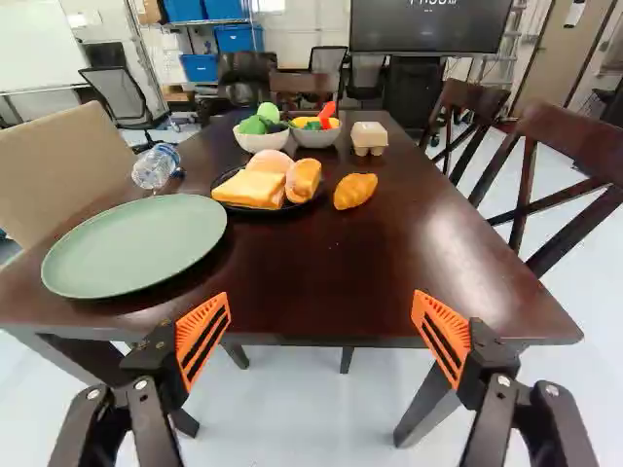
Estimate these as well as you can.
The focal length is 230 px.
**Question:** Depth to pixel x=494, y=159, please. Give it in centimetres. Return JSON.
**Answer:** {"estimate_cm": 68.3}

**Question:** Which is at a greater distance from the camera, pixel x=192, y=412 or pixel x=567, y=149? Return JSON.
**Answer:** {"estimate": "pixel x=192, y=412"}

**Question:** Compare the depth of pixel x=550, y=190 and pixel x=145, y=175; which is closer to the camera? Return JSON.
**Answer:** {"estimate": "pixel x=145, y=175"}

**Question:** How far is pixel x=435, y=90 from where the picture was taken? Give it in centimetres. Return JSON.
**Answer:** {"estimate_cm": 279.7}

